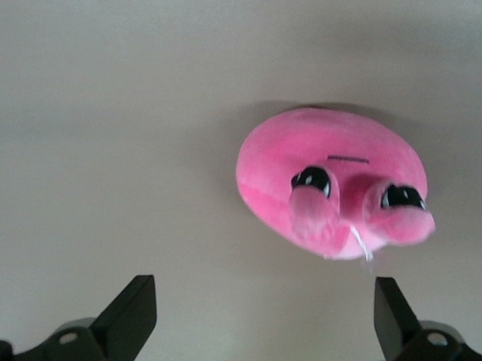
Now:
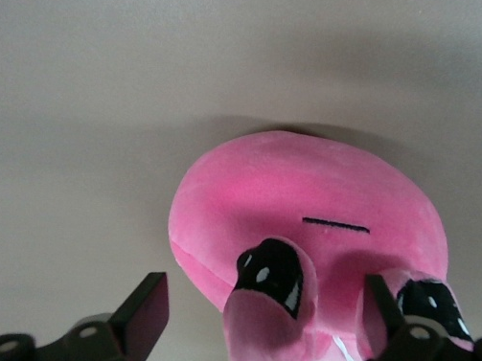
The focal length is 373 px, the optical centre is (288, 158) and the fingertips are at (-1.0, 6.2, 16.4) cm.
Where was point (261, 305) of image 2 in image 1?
[309, 193]
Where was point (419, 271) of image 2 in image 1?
[400, 183]
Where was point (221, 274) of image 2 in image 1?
[279, 195]
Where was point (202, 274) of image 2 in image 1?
[264, 200]
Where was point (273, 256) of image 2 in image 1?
[313, 171]
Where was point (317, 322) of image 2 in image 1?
[340, 217]
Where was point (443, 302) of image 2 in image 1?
[412, 194]
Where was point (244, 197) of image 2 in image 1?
[290, 147]
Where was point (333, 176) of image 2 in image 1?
[345, 131]
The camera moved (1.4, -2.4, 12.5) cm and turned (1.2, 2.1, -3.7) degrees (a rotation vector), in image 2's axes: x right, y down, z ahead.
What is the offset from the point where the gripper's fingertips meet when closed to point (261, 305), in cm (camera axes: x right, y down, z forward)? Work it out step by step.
Match in image 1: (309, 193)
Lens distortion: small
With the camera's turn undone = (309, 193) rotated by (-1.2, -2.1, 3.7) degrees = (293, 202)
Disparity in y = 202 - 305 = -103 px
Pixels from centre = 202 - 158 = 44 px
Depth = (focal length * move down - pixels from centre * move ahead) / disparity = (373 * (-2.4) - 44 * 12.5) / (-103) = (-895.2 - 550) / (-103) = -1445.2 / (-103) = 14.0 cm
Right of the camera = (x - centre x) * depth / focal length = (261 - 288) * 14.0 / 373 = -1.0 cm
Down from the camera = (y - centre y) * depth / focal length = (305 - 158) * 14.0 / 373 = 5.5 cm
From the fingertips = (right, down, depth) - fingertips = (-1.0, 5.5, 14.0) - (-1.0, 6.2, 16.4) = (0.0, -0.7, -2.4) cm
Would the fingertips close on that exact spot? yes
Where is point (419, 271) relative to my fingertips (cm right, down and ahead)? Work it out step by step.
Match in image 1: (400, 183)
Lens distortion: small
With the camera's turn undone = (400, 183) rotated by (-1.2, -2.1, 3.7) degrees = (383, 197)
Disparity in y = 197 - 271 = -74 px
Pixels from centre = 197 - 158 = 39 px
Depth = (focal length * move down - pixels from centre * move ahead) / disparity = (373 * (-2.4) - 39 * 12.5) / (-74) = (-895.2 - 487.5) / (-74) = -1382.7 / (-74) = 18.7 cm
Right of the camera = (x - centre x) * depth / focal length = (419 - 288) * 18.7 / 373 = 6.6 cm
Down from the camera = (y - centre y) * depth / focal length = (271 - 158) * 18.7 / 373 = 5.7 cm
From the fingertips = (right, down, depth) - fingertips = (6.6, 5.7, 18.7) - (-1.0, 6.2, 16.4) = (7.6, -0.5, 2.3) cm
Would the fingertips close on that exact spot? no
